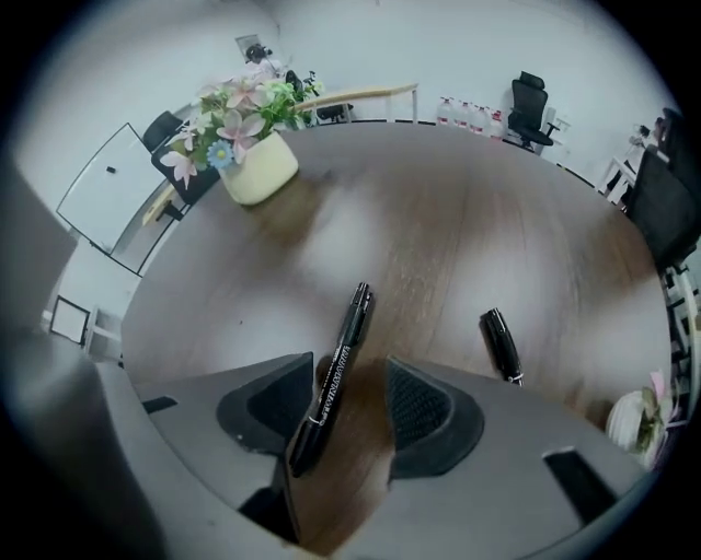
1. What's the camera depth reading for the surface at (491, 314)? No need to be exact.
The surface at (491, 314) sits about 9cm away.
2. how far between the surface at (294, 296) and the surface at (217, 340)
No need to be exact.
It's about 10cm.
3. Can you tell how far the surface at (294, 296) is from the camera? No need to be exact.
Close to 14cm.
4. Does the surface at (341, 228) appear deeper in the image than the surface at (246, 184)?
Nope.
5. What distance separates the surface at (482, 307) from the camera? No need to be exact.
It's 10cm away.
6. depth from camera for the surface at (217, 340)
No need to be exact.
It's about 14cm away.
7. Say the depth of the surface at (456, 242). No need to be exact.
Roughly 13cm from the viewpoint.
8. Estimate the true distance between the surface at (491, 314) and the surface at (341, 228). No need to be exact.
I get 15cm.
